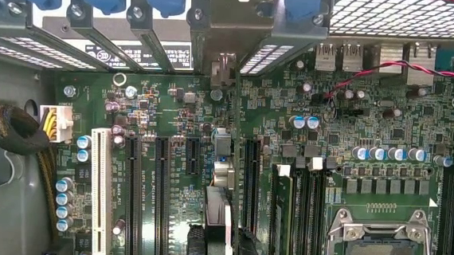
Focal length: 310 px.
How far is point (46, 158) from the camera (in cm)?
20.8
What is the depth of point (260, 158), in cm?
21.6
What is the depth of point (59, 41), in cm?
13.0
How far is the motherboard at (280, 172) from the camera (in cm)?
22.0
